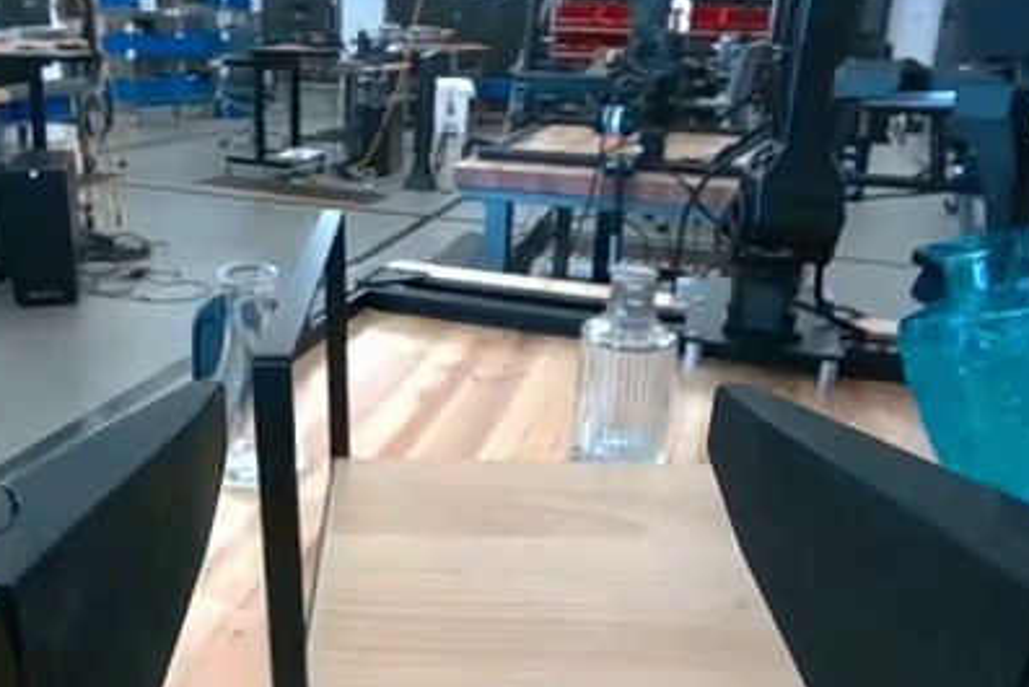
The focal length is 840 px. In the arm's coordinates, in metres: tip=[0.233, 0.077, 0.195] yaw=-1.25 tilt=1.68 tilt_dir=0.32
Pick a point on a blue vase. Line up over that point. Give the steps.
Blue vase: at (1012, 348)
Going straight down, the gripper lands: below the image
Gap right in the image ≈ 0.271 m
Gap up in the image ≈ 0.266 m
Image right, in the arm's axes = (cos(yaw), sin(yaw)) = (cos(-1.25), sin(-1.25)) = (0.315, -0.949)
Image up, in the arm's axes = (-sin(yaw), cos(yaw)) = (0.949, 0.315)
Move = gap right × image right + gap up × image up = 0.271 × (0.315, -0.949) + 0.266 × (0.949, 0.315) = (0.338, -0.173) m
Target = tip + move = (0.233, 0.077) + (0.338, -0.173) = (0.571, -0.096) m
Length of the move = √(0.338² + (-0.173)²) = 0.380 m
Already lined up (within 0.02 m)? 0.380 ≥ 0.02, so no
